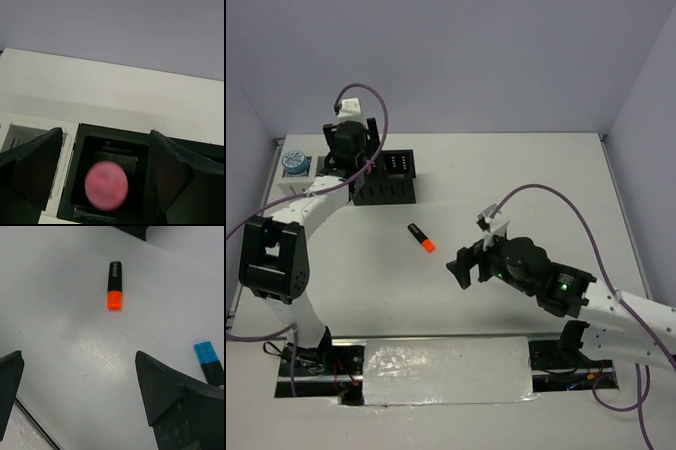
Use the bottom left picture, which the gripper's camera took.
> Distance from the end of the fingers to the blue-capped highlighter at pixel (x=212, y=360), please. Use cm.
approximately 24.6 centimetres
